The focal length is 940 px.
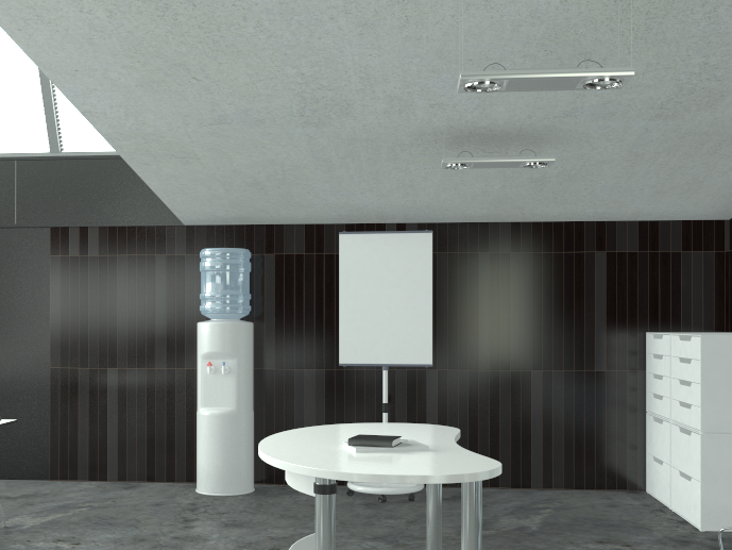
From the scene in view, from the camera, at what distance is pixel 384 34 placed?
13.4 ft

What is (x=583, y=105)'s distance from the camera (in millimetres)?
4876

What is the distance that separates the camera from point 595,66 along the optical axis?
14.5 ft

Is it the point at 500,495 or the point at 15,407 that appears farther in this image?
the point at 15,407

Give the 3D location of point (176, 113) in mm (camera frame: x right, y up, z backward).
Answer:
(-994, 847, -4947)

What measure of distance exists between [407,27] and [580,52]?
0.82 metres

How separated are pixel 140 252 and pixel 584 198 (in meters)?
3.31

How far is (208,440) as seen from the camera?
6.65 meters

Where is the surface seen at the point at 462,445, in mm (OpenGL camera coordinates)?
(721, -1271, -7038)

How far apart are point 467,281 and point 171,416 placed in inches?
97.7

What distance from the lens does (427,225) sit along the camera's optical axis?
712cm

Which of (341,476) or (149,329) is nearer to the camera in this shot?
(341,476)

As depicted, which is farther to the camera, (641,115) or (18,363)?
(18,363)

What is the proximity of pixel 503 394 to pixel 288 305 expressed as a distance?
174 cm

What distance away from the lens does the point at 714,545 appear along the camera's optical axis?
209 inches

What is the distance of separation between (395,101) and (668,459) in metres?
3.20

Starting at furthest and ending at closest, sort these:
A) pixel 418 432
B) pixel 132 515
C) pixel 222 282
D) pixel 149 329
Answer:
pixel 149 329
pixel 222 282
pixel 132 515
pixel 418 432

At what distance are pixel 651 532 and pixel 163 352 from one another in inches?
146

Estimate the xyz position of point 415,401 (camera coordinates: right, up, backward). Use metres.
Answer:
(0.37, -0.95, -7.06)

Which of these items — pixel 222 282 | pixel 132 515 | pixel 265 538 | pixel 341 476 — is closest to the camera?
pixel 341 476

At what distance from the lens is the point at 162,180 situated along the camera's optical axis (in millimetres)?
6086

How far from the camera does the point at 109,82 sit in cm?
455

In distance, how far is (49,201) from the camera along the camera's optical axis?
7.27 metres
